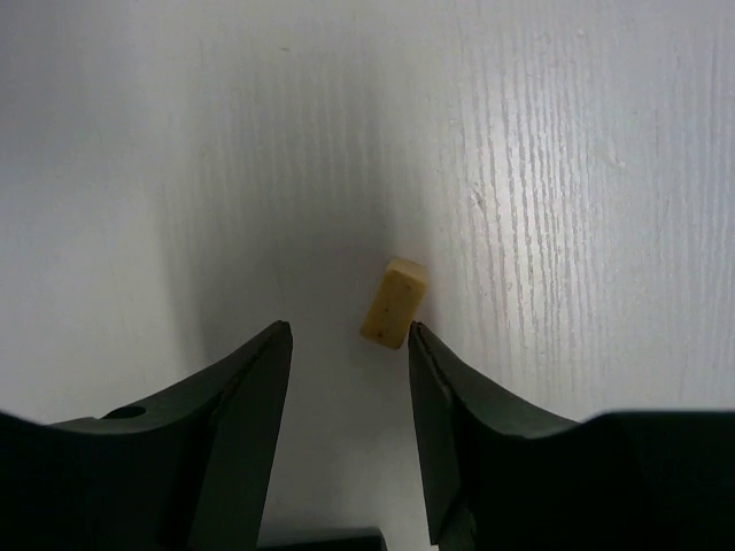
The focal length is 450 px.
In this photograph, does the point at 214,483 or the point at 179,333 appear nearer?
the point at 214,483

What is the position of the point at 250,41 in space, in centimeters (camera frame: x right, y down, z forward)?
(-4.0, -8.1, 15.1)

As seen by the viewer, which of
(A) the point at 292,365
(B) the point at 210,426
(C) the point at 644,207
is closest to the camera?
(B) the point at 210,426

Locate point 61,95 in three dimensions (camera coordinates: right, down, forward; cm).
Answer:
(-11.2, -6.8, 16.2)

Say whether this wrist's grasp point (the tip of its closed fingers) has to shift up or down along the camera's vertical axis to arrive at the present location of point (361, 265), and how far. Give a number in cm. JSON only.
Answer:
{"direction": "up", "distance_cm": 2.2}

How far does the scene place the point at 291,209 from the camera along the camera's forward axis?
15.9 centimetres

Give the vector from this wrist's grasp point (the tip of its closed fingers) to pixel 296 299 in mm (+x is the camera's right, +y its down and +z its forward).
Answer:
(-20, -10, 15)

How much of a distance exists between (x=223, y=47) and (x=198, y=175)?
0.144 feet

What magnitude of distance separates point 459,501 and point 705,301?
0.414ft

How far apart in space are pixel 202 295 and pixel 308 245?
0.05 m

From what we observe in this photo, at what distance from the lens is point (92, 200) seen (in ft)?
0.55

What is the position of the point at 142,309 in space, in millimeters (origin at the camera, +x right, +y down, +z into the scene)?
(-87, 10, 173)

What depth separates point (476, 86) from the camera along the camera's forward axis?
0.14m

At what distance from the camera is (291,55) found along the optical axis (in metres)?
0.15

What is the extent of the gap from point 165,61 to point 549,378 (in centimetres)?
17.4

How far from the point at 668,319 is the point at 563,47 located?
96mm

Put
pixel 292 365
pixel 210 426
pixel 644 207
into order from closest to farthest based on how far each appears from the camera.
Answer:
pixel 210 426 < pixel 644 207 < pixel 292 365

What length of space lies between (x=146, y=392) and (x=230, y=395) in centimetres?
11.3

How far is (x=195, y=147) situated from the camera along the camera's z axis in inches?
6.27

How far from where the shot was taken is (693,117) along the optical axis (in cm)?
13.8

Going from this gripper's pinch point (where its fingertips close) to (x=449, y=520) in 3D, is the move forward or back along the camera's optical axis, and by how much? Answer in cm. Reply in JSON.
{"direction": "back", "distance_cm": 6.8}

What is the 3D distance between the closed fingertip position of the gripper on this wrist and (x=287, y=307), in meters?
0.03

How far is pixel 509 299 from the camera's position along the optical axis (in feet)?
0.51

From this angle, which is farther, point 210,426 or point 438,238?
point 438,238

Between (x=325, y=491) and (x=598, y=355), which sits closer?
(x=598, y=355)

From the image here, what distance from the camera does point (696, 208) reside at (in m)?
0.14

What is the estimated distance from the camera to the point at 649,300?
0.491ft
